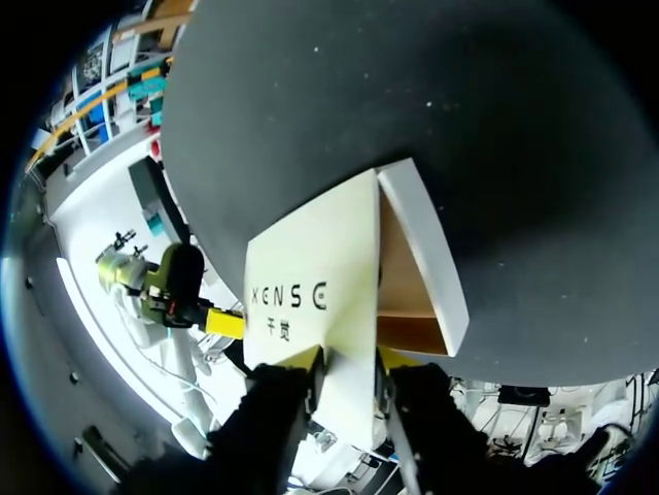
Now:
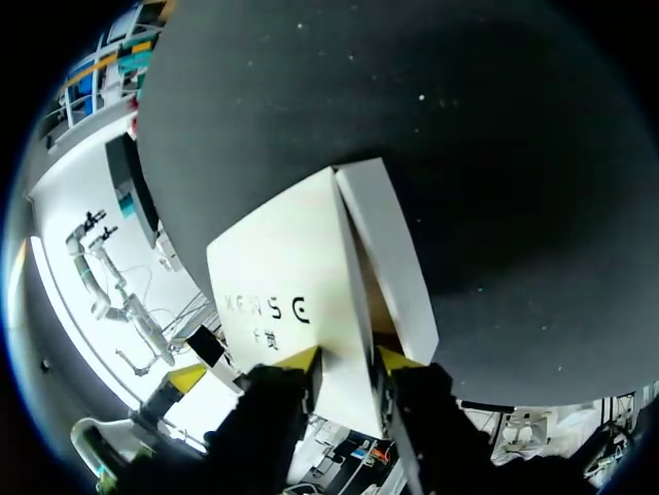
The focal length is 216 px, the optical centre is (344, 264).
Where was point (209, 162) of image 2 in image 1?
[241, 174]
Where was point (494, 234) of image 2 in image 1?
[505, 211]
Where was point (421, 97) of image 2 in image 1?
[429, 104]
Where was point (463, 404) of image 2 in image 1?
[501, 395]
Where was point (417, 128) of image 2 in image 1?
[426, 127]
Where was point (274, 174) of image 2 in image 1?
[307, 180]
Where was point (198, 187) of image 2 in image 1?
[231, 198]
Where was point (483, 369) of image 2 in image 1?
[513, 346]
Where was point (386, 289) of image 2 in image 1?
[416, 266]
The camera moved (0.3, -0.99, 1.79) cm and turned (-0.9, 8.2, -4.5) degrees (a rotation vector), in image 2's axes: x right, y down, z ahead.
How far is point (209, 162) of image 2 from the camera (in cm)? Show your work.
Match in image 1: (241, 174)
Lens distortion: too large to triangulate
Estimated depth ≈ 18.6 cm
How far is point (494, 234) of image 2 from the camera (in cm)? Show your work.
Match in image 1: (505, 211)
Lens distortion: too large to triangulate
Estimated depth ≈ 9.2 cm
